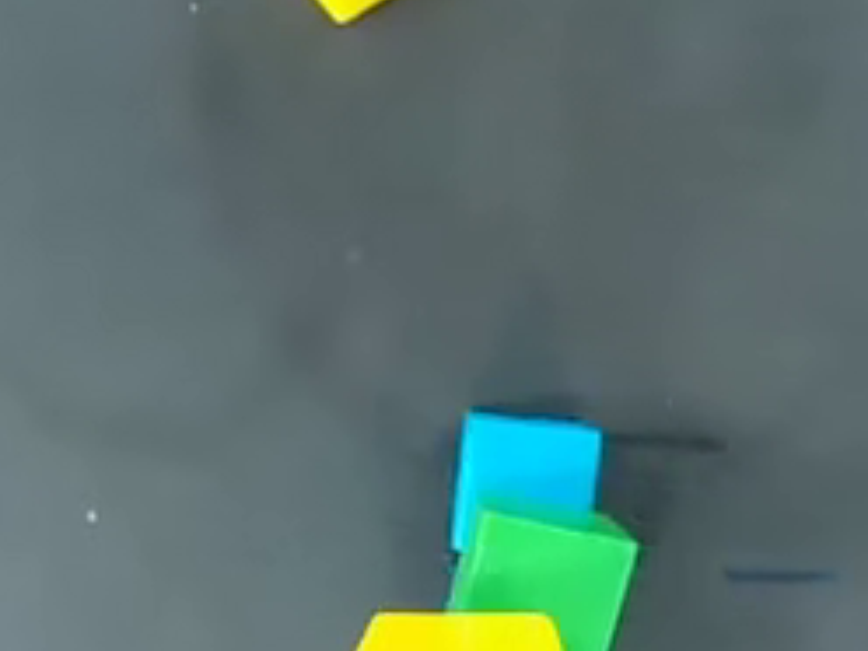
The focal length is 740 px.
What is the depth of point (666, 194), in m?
0.19
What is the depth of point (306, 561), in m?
0.19
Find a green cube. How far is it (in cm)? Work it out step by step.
Pixel: (526, 565)
Opposite edges: (475, 542), (620, 604)
Apparent span = √((620 - 475)² + (604 - 542)²) = 158 px
Physical span ≈ 3.0 cm
Distance = focal length · physical span / apparent span = 740 · 3.0 / 158 = 14.1 cm
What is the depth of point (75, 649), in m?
0.19
